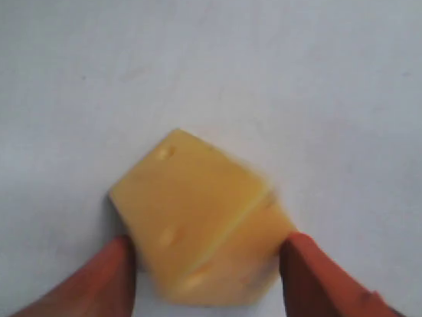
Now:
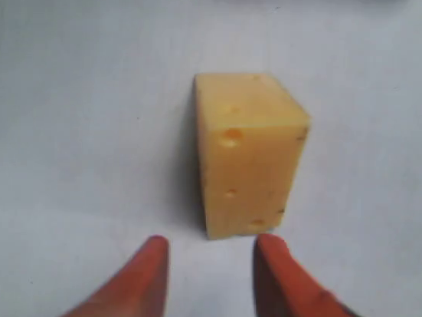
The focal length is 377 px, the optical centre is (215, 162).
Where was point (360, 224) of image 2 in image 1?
[338, 231]
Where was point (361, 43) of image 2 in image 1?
[362, 19]
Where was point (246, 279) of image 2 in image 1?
hidden
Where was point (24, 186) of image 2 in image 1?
out of view
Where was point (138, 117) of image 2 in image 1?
[81, 83]
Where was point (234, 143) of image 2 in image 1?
moved
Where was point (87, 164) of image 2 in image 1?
[11, 137]
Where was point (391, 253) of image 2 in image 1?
[368, 265]
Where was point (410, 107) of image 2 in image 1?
[409, 101]
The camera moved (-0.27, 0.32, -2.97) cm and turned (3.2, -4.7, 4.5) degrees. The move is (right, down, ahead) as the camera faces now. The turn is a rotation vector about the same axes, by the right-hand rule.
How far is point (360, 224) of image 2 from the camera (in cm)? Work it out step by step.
Match in image 1: (338, 231)
Lens distortion: small
With the camera's turn undone = (338, 231) rotated by (-3.2, 4.7, -4.5) degrees = (381, 244)
Parallax in x = 381 - 360 = 21 px
Pixels from centre = 381 - 215 = 166 px
Depth = (focal length * move right - pixels from centre * move ahead) / parallax = (377 * (-0.27) - 166 * (-2.97)) / 21 = (-101.79 - (-493.02)) / 21 = 391.23 / 21 = 18.6 cm
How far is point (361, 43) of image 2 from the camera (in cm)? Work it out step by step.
Match in image 1: (362, 19)
Lens distortion: small
With the camera's turn undone = (362, 19) rotated by (-3.2, 4.7, -4.5) degrees = (384, 26)
Parallax in x = 384 - 361 = 23 px
Pixels from centre = 384 - 215 = 169 px
Depth = (focal length * move right - pixels from centre * move ahead) / parallax = (377 * (-0.27) - 169 * (-2.97)) / 23 = (-101.79 - (-501.93)) / 23 = 400.14 / 23 = 17.4 cm
